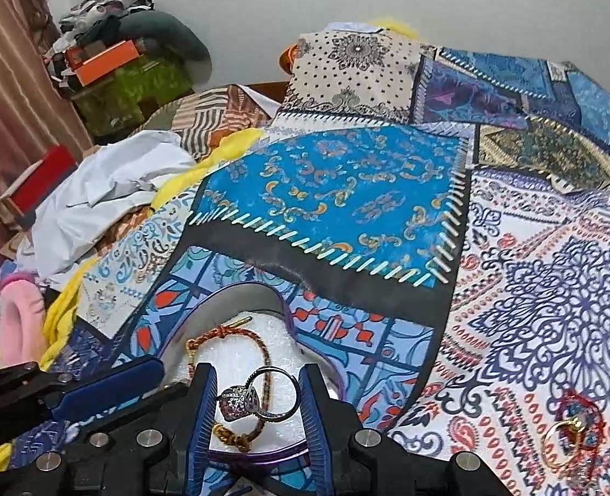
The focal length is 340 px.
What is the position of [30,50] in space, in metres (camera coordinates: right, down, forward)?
(-1.285, -1.082, 1.043)

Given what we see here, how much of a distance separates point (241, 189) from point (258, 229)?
0.048m

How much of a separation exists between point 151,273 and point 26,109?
1.642 meters

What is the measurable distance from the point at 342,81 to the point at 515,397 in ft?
1.712

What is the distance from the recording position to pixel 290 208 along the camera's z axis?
0.264m

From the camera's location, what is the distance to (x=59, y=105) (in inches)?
49.18

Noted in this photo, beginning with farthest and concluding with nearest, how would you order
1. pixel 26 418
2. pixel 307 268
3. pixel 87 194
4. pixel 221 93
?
pixel 221 93 → pixel 87 194 → pixel 307 268 → pixel 26 418

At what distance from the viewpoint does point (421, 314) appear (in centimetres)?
19.5

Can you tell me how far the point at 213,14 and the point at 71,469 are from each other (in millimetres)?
1729

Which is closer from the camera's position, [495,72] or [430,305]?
[430,305]

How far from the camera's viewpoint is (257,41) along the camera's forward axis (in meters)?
1.348

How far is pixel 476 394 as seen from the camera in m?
0.121

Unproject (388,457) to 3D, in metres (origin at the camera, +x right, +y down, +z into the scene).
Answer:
(0.022, 0.048, 0.067)

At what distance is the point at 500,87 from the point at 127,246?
2.190ft

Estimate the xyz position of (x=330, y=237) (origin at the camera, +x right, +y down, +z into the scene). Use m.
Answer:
(0.019, -0.008, 0.250)

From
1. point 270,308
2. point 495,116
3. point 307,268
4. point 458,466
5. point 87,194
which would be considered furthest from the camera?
point 87,194

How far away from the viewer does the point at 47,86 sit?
117.3 centimetres

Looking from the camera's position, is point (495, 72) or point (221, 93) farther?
point (221, 93)

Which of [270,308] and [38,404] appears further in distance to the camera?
[270,308]

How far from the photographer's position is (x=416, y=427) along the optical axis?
0.392ft

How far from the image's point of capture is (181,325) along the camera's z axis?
0.172 m

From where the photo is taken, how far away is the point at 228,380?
155mm

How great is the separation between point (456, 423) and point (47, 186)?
47.32 inches
